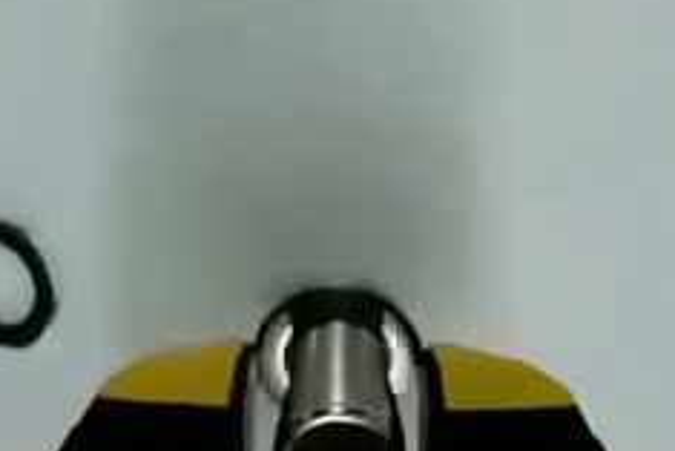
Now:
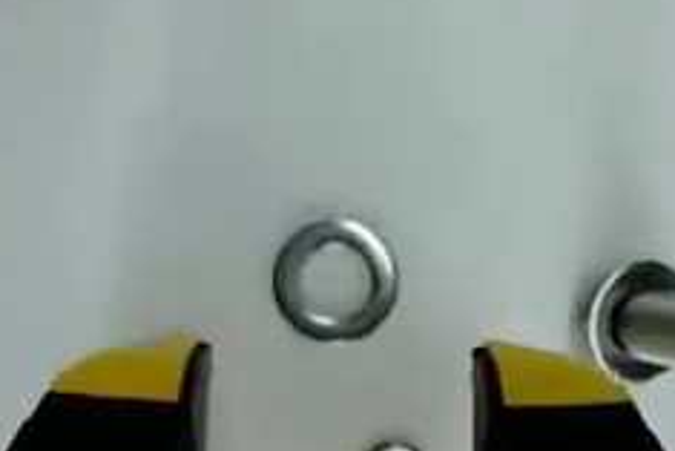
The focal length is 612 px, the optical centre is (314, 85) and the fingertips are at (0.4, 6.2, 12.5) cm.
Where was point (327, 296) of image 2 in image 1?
[0, 296]
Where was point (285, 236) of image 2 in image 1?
out of view
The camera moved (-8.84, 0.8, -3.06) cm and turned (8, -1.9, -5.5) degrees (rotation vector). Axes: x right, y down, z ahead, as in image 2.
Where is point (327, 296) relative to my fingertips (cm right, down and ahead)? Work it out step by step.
Match in image 1: (0, 296)
Lens distortion: too large to triangulate
Estimated depth ≈ 16.5 cm
Right of the camera ≈ 0.4 cm
Down from the camera ≈ 5.9 cm
Offset = (right, down, depth) - fingertips = (0.4, 5.9, 16.5) - (0.4, 6.2, 12.5) = (0.0, -0.3, 4.0) cm
Between the fingers? no
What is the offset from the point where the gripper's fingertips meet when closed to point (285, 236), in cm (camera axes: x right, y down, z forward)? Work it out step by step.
Match in image 1: out of view, so can't triangulate
Estimated depth ≈ 17.1 cm
Right of the camera = (x - centre x) · depth / focal length = (285 - 314) · 17.1 / 612 = -0.8 cm
Down from the camera = (y - centre y) · depth / focal length = (236 - 85) · 17.1 / 612 = 4.2 cm
Offset = (right, down, depth) - fingertips = (-0.8, 4.2, 17.1) - (0.4, 6.2, 12.5) = (-1.2, -2.0, 4.6) cm
Between the fingers? no
